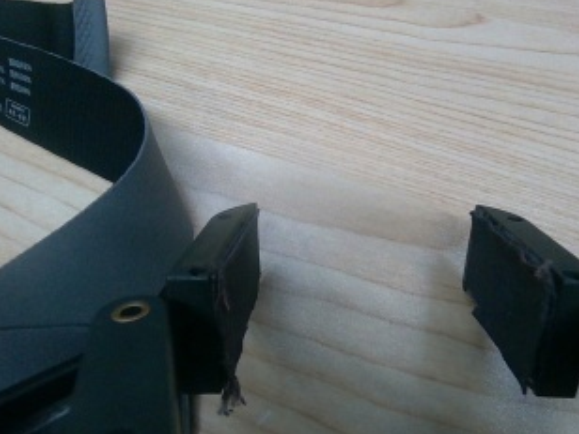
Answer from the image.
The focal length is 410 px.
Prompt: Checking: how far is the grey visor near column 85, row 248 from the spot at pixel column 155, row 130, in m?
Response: 0.060 metres

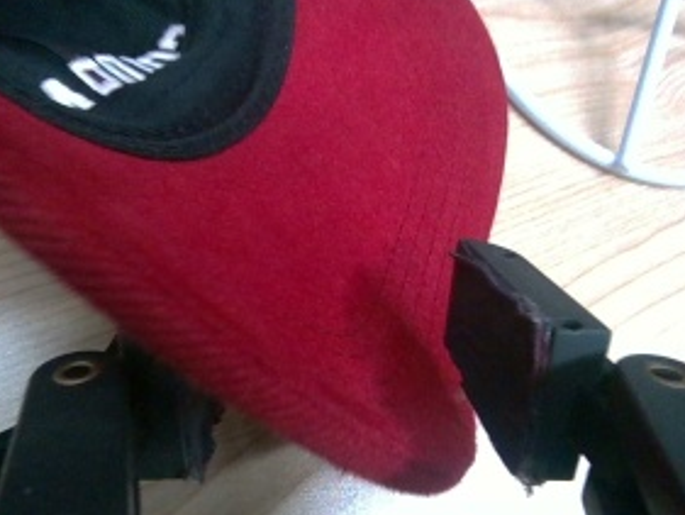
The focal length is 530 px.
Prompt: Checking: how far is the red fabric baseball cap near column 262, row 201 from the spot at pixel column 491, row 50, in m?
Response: 0.116 metres

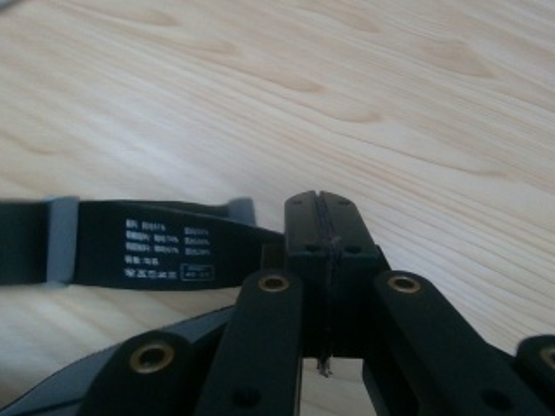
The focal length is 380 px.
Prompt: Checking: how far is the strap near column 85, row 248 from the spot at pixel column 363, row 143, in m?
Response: 0.127 metres

